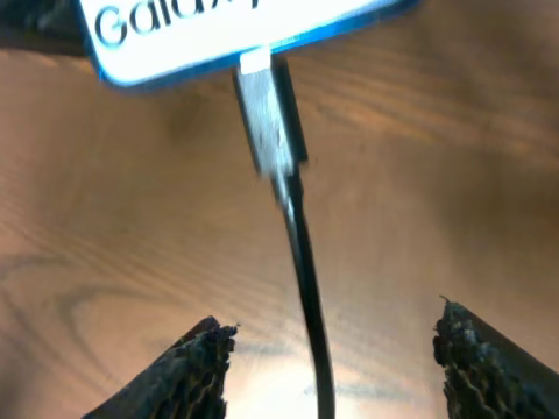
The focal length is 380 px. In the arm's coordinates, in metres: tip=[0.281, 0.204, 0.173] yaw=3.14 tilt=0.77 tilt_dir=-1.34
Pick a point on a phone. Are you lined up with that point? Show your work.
Phone: pixel (163, 41)
Where the gripper would land if lowered straight down: (376, 336)
Error right in the image ≈ -0.021 m
Error up in the image ≈ 0.059 m
Image right, in the arm's axes = (cos(yaw), sin(yaw)) = (cos(3.14), sin(3.14)) = (-1.000, 0.002)
Image up, in the arm's axes = (-sin(yaw), cos(yaw)) = (-0.002, -1.000)
Move = error right × image right + error up × image up = -0.021 × (-1.000, 0.002) + 0.059 × (-0.002, -1.000) = (0.021, -0.059) m
New position = tip + move = (0.281, 0.204) + (0.021, -0.059) = (0.302, 0.145) m
Distance to move = √(0.021² + (-0.059)²) = 0.063 m
Lined up (within 0.02 m)? 0.063 ≥ 0.02, so no
